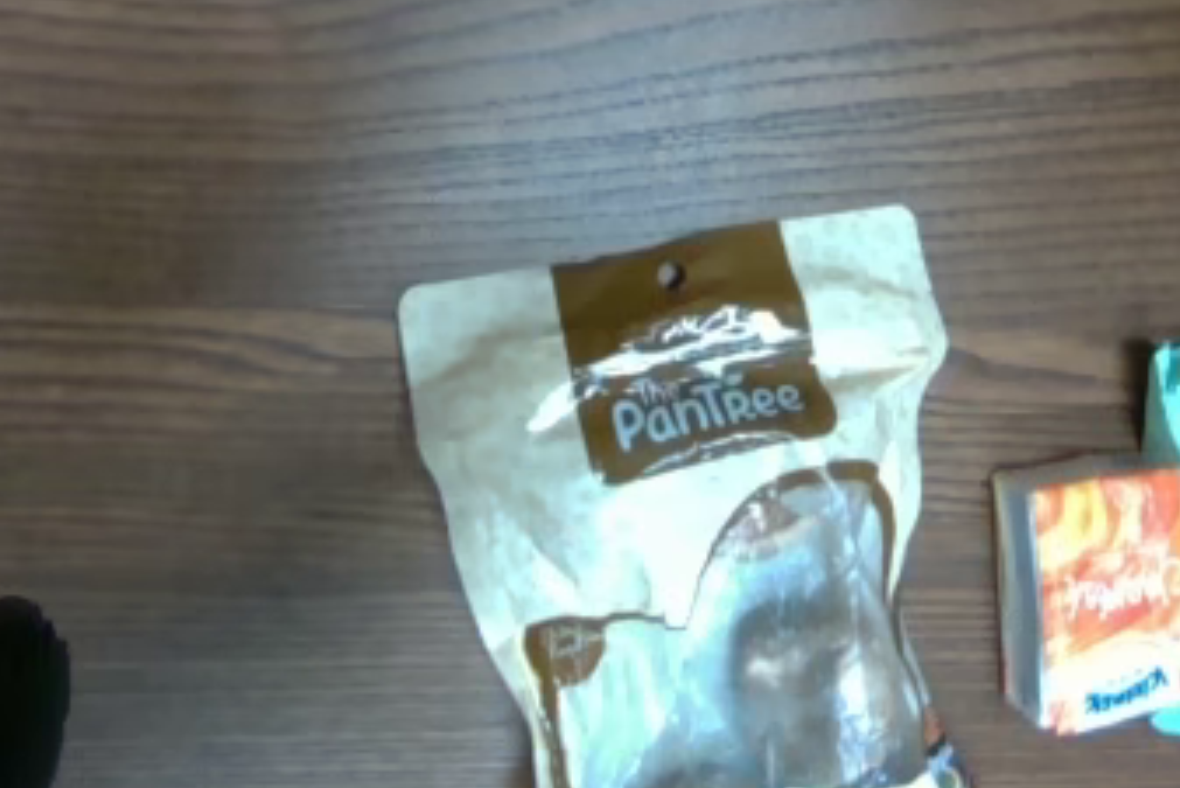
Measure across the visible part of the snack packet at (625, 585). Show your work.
Physical span: about 12.8 cm
Endpoints: (470, 605), (904, 551)
Span in pixels = sqrt((904 - 470)^2 + (605 - 551)^2) = 437 px
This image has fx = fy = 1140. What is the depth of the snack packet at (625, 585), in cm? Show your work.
Distance = focal length * physical span / span in pixels = 1140 * 12.8 / 437 = 33.4 cm
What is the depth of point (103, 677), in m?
0.306
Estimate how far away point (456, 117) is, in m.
0.318
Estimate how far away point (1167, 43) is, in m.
0.360
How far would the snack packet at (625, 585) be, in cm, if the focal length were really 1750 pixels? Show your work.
Distance = focal length * physical span / span in pixels = 1750 * 12.8 / 437 = 51.3 cm
